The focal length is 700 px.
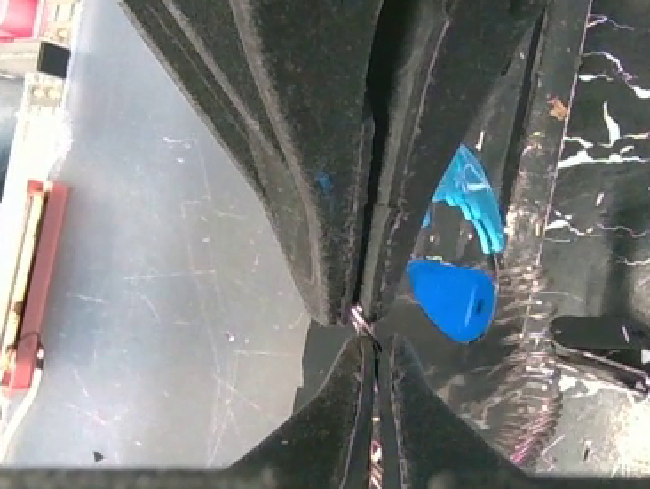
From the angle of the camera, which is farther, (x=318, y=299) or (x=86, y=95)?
(x=86, y=95)

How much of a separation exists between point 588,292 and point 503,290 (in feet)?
0.162

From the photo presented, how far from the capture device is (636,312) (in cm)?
33.2

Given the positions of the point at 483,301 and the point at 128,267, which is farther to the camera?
the point at 128,267

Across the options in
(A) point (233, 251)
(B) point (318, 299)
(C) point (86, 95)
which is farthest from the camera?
(C) point (86, 95)

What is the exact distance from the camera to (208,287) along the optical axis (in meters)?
0.545

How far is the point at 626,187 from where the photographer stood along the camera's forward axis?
34.2 centimetres

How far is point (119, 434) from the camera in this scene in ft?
1.974

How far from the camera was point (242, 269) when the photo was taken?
521 millimetres

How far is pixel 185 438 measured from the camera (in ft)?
1.784

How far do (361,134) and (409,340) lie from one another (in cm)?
33.1

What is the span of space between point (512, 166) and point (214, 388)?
0.917 ft

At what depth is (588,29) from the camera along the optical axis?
0.365 m

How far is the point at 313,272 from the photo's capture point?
126mm

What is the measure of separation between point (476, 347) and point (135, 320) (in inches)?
12.76

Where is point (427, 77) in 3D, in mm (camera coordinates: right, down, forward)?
(14, -22, 93)

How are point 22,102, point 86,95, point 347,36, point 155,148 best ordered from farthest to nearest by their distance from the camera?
point 22,102 → point 86,95 → point 155,148 → point 347,36

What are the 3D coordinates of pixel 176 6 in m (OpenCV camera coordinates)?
(-0.022, -0.036, 0.109)

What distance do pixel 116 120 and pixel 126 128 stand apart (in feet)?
0.067

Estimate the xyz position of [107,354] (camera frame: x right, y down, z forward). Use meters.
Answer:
(-0.190, 0.097, 0.626)

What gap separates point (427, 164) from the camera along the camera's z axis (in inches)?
4.29

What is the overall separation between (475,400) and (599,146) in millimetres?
154

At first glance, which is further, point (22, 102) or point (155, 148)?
point (22, 102)
